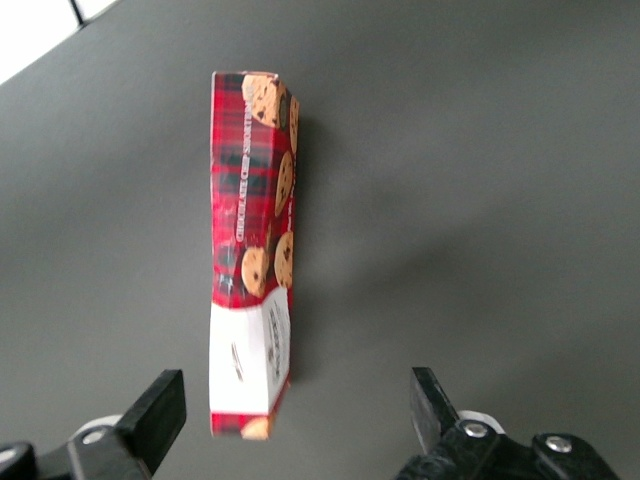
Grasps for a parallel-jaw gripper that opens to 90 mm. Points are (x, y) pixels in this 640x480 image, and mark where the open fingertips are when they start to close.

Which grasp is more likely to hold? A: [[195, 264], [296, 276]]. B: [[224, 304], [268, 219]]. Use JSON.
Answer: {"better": "A", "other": "too_narrow"}

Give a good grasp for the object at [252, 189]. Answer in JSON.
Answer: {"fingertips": [[197, 259], [295, 266]]}

